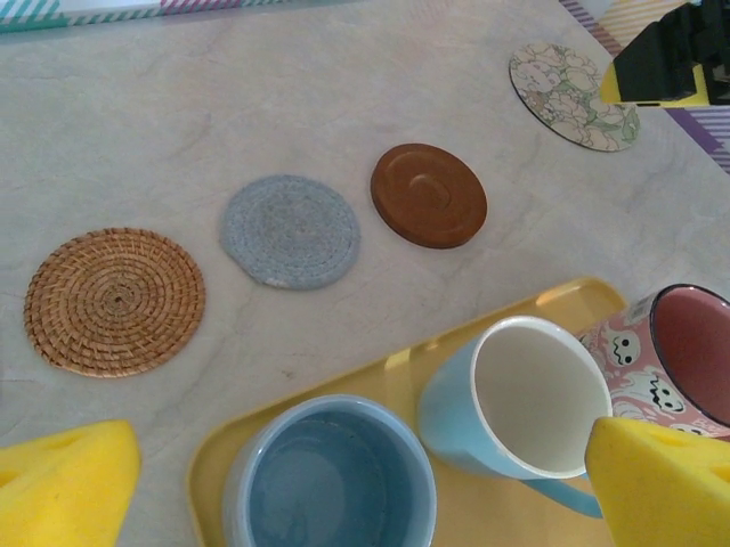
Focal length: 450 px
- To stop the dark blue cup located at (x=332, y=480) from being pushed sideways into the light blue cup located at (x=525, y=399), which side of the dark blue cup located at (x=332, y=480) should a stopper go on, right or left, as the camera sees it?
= right
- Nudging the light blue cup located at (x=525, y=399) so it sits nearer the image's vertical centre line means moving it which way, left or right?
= left
